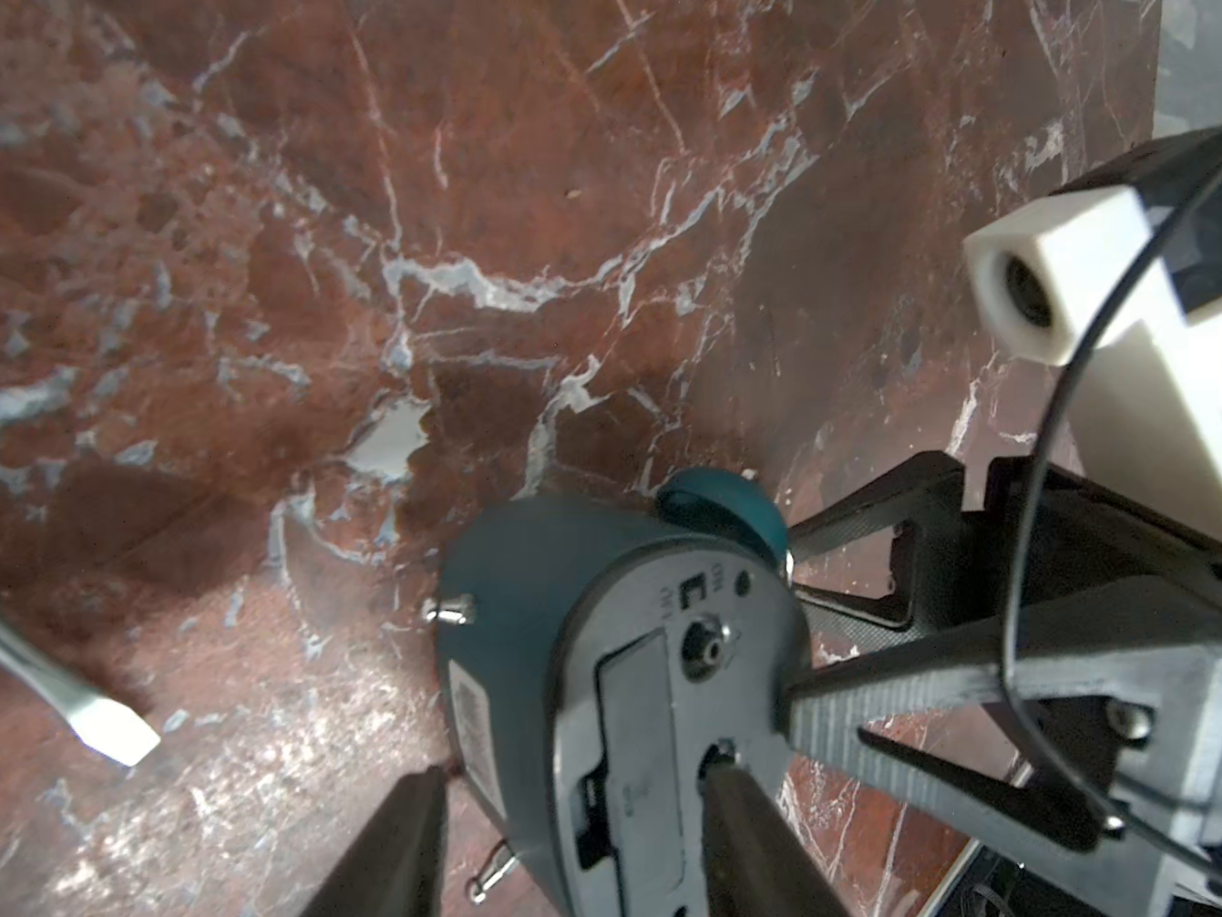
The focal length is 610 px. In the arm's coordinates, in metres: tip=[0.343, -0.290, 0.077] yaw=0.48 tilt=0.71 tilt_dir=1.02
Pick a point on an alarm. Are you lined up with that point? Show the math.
Alarm: pixel (518, 594)
Going straight down, the gripper lands at: (497, 730)
Error right in the image ≈ 0.009 m
Error up in the image ≈ 0.021 m
Image right, in the arm's axes = (cos(yaw), sin(yaw)) = (cos(0.48), sin(0.48)) = (0.887, 0.462)
Image up, in the arm's axes = (-sin(yaw), cos(yaw)) = (-0.462, 0.887)
Move = error right · image right + error up · image up = 0.009 · (0.887, 0.462) + 0.021 · (-0.462, 0.887) = (-0.002, 0.023) m
Target = tip + move = (0.343, -0.290) + (-0.002, 0.023) = (0.341, -0.267) m
Length of the move = √((-0.002)² + 0.023²) = 0.023 m
Lined up (within 0.02 m)? 0.023 ≥ 0.02, so no
